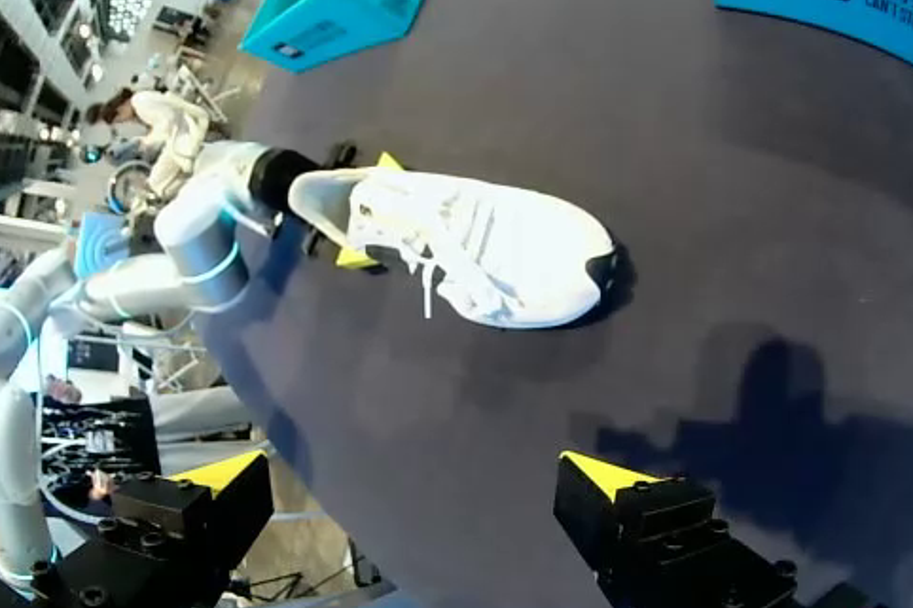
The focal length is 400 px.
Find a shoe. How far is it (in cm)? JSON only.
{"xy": [525, 260], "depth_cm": 24.9}
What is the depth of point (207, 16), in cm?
550.6
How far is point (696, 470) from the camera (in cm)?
20.3
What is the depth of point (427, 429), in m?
0.37
